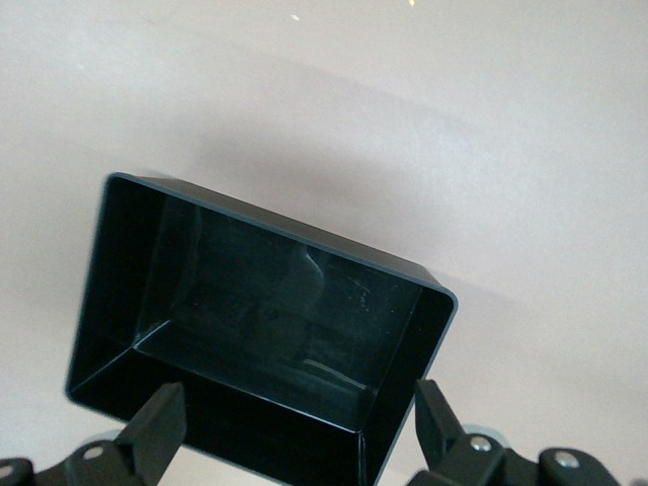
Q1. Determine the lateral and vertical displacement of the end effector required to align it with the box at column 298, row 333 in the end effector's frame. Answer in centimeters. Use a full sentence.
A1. To center the box at column 298, row 333 on the tool axis, the gripper moves 2.0 cm left and 7.9 cm down.

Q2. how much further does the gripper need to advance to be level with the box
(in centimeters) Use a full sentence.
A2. The fingertips would come level with the box after a forward move of 29.0 cm.

